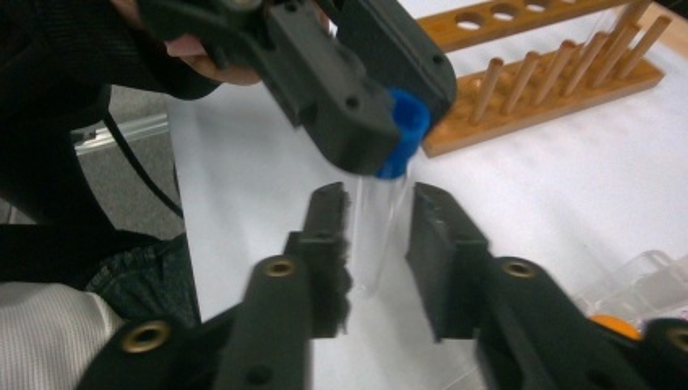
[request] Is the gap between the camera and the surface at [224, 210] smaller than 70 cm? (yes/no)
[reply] yes
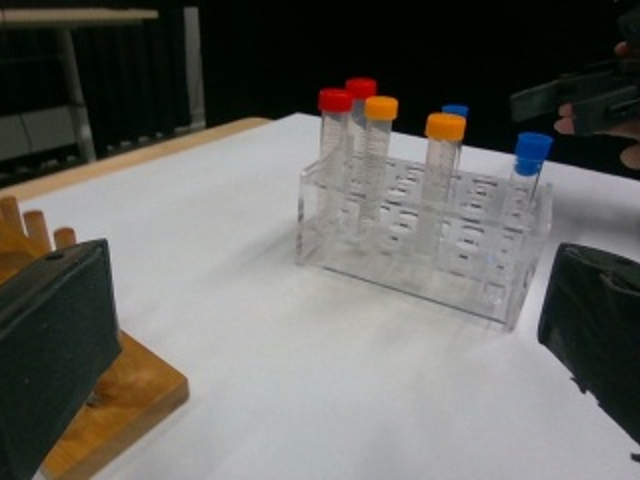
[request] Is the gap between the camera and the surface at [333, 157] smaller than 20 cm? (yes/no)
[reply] no
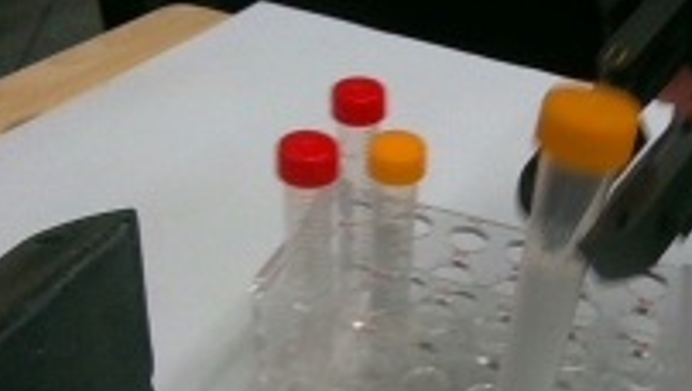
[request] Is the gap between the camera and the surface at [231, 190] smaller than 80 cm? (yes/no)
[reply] yes
